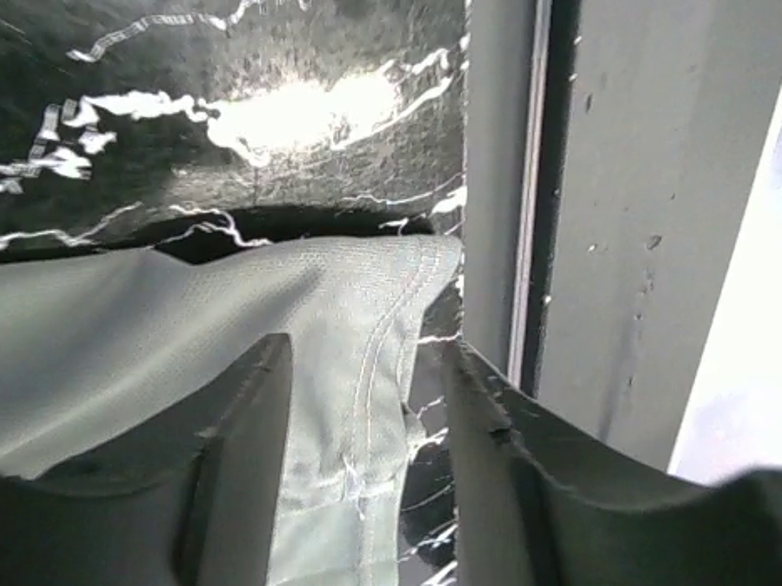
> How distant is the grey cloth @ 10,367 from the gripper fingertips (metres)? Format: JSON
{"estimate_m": 0.10}
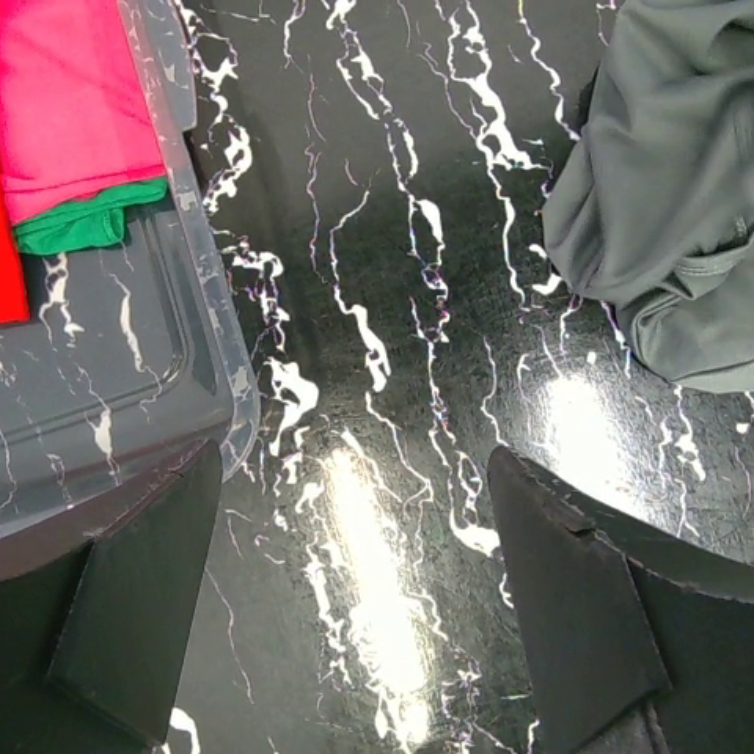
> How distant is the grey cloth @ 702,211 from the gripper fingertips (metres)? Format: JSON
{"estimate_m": 0.25}
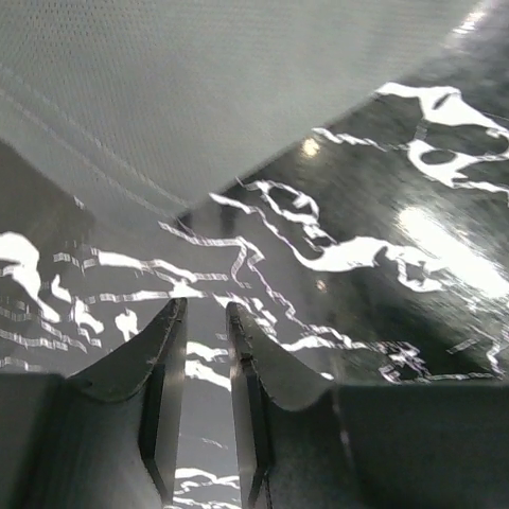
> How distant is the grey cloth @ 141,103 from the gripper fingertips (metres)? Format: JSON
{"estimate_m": 0.07}
